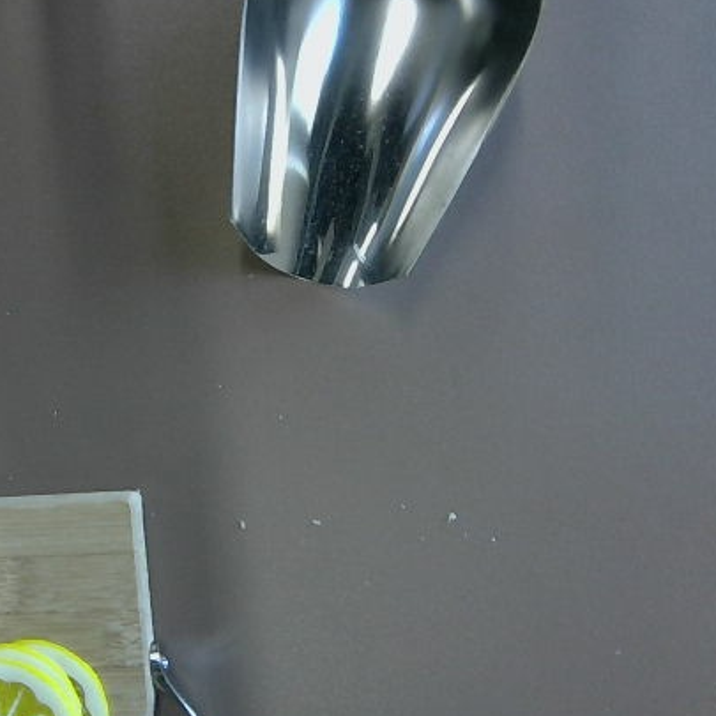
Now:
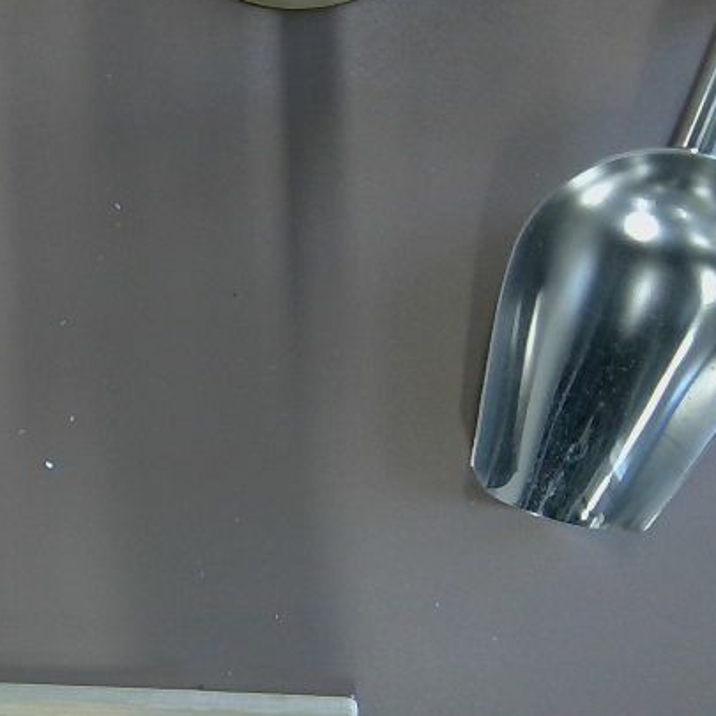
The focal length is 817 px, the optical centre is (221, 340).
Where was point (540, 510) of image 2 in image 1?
[317, 275]
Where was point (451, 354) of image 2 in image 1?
[221, 119]
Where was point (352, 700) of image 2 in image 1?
[137, 493]
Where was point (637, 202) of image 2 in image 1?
out of view
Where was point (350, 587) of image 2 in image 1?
[130, 376]
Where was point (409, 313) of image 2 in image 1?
[174, 78]
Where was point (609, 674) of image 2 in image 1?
[396, 444]
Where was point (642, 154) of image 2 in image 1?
out of view
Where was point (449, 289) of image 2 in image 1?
[215, 48]
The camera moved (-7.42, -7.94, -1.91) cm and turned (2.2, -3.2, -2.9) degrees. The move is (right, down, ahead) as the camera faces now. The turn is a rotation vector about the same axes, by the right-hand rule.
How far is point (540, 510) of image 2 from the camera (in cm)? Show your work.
Same point in image 1: (317, 275)
Lens distortion: small
Without the rotation = (317, 275) rotated by (-2.2, 3.2, 2.9) degrees = (366, 312)
Disparity in y = 312 − 510 = -198 px
Pixels from centre = 312 − 340 = -28 px
Depth = (focal length × move down − pixels from centre × move ahead) / disparity = (817 × (-7.94) − (-28) × (-1.91)) / (-198) = (-6486.98 − 53.48) / (-198) = -6540.46 / (-198) = 33.0 cm
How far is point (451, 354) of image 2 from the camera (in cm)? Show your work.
Same point in image 1: (221, 119)
Lens distortion: small
Without the rotation = (221, 119) rotated by (-2.2, 3.2, 2.9) degrees = (277, 153)
Disparity in y = 153 − 354 = -201 px
Pixels from centre = 153 − 340 = -187 px
Depth = (focal length × move down − pixels from centre × move ahead) / disparity = (817 × (-7.94) − (-187) × (-1.91)) / (-201) = (-6486.98 − 357.17) / (-201) = -6844.15 / (-201) = 34.1 cm
